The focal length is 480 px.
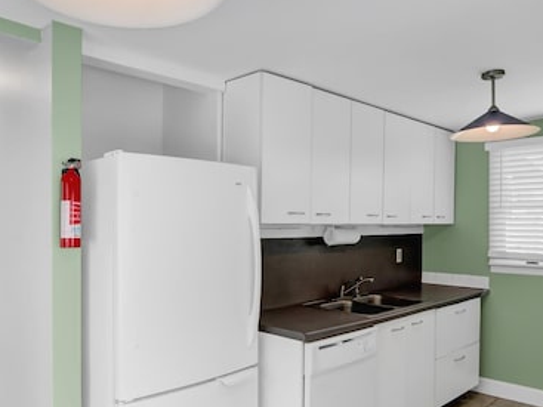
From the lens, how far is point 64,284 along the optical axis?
202 centimetres

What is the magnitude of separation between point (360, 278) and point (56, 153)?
262 centimetres

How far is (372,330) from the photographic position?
277 centimetres

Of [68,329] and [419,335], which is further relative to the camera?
[419,335]

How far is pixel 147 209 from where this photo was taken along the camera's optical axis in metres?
1.98

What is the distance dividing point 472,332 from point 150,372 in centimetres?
293

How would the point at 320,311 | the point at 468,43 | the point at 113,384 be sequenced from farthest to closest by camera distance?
the point at 320,311 > the point at 468,43 > the point at 113,384

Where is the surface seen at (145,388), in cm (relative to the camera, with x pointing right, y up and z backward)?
(-53, -77, -193)

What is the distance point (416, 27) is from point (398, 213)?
5.98ft

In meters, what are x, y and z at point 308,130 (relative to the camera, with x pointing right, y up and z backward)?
(0.22, 0.44, -3.00)

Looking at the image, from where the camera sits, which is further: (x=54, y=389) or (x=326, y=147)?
(x=326, y=147)

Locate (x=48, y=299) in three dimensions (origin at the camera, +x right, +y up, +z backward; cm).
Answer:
(-96, -42, -201)

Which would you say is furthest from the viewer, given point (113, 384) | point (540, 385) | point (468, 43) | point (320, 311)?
point (540, 385)

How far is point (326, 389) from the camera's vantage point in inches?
96.3

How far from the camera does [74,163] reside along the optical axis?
2.05m

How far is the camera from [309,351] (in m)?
2.36

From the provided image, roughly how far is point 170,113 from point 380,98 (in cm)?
142

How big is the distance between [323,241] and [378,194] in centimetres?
53

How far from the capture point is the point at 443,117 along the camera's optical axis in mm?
3916

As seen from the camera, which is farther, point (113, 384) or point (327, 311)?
point (327, 311)

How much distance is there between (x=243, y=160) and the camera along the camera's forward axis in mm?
2807

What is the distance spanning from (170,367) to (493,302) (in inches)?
122

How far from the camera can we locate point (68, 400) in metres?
2.01
